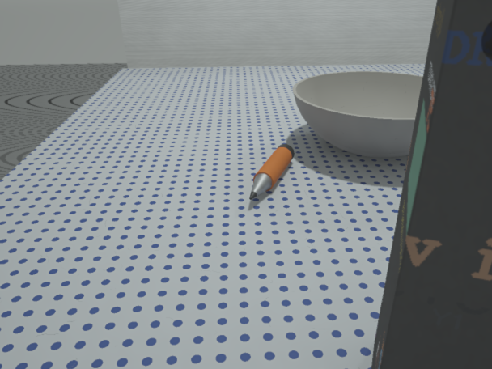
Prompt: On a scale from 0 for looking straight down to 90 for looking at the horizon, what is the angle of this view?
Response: ~62°

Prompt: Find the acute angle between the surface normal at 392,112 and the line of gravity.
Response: ~43°

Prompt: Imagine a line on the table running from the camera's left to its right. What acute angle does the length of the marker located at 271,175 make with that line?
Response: ~69°

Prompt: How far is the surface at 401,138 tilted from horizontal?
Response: ~61°

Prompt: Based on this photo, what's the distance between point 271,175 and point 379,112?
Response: ~19.1 centimetres

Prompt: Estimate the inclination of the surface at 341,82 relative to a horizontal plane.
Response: ~69°

